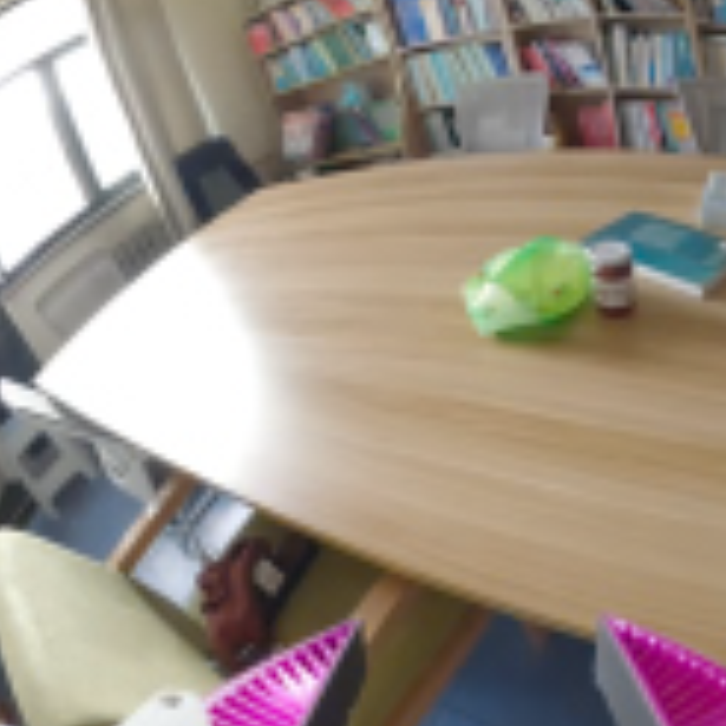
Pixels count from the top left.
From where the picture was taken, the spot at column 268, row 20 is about 8.5 ft away.
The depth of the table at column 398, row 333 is 2.5 ft.
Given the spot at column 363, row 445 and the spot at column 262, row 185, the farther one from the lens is the spot at column 262, row 185.
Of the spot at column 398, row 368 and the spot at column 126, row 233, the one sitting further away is the spot at column 126, row 233.
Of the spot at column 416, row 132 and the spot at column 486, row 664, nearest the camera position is the spot at column 486, row 664.
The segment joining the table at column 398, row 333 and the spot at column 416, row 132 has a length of 6.7 ft.
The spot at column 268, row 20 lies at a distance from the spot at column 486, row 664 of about 11.0 ft.
